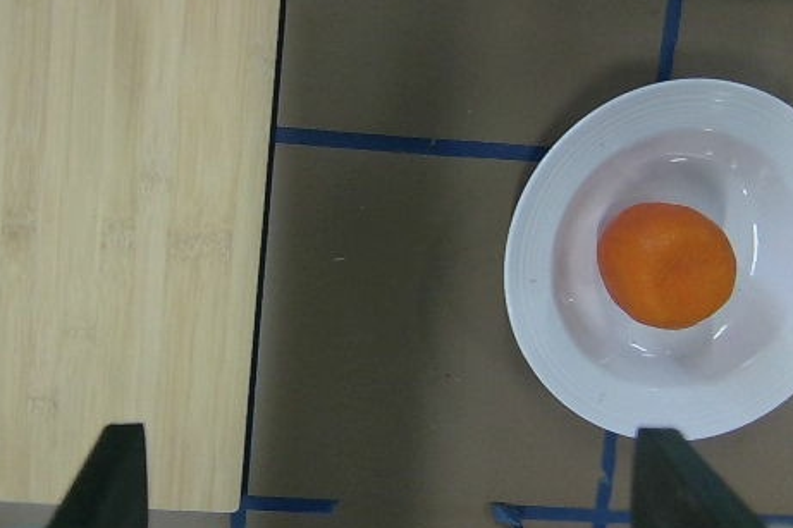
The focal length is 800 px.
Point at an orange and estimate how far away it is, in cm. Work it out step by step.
Position in the image: (666, 258)
Opposite edges: (666, 203), (666, 327)
Size in the image = 327 - 203 = 124 px
Actual size: about 7.2 cm
Depth = focal length * actual size / size in the image = 800 * 7.2 / 124 = 46.5 cm
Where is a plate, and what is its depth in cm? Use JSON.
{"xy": [716, 147], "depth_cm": 48.2}
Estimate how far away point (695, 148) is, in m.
0.482
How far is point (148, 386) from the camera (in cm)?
49.3
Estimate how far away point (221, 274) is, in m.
0.487
